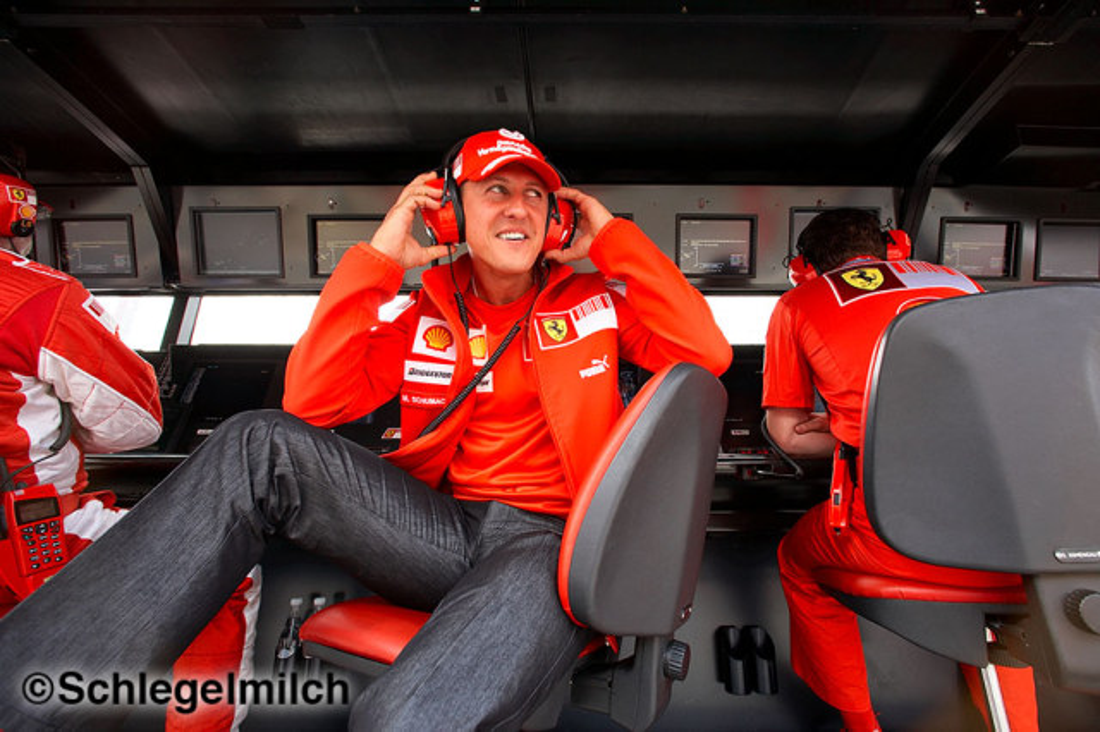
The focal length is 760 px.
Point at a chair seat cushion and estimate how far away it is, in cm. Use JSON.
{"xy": [915, 588], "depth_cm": 120.5}
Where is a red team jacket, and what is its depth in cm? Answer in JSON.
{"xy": [552, 342], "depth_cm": 132.3}
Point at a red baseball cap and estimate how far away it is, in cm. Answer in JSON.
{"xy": [501, 157], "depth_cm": 131.8}
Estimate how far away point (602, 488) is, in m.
0.97
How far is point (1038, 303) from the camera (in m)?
0.99
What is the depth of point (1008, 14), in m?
1.78
